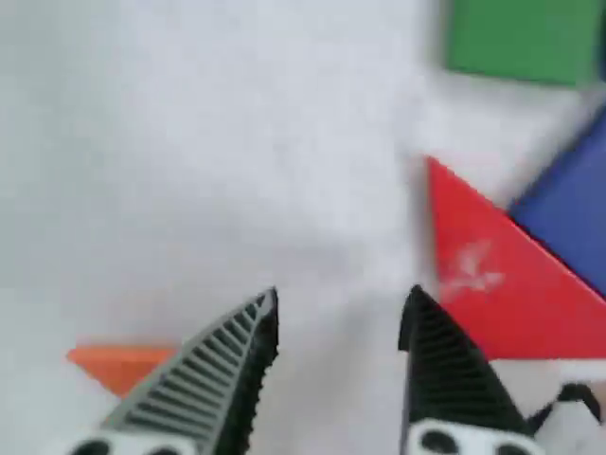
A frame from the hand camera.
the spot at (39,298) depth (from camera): 181 millimetres
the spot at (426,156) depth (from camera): 136 millimetres
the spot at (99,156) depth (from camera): 154 millimetres
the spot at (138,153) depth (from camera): 151 millimetres
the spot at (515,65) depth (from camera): 114 millimetres
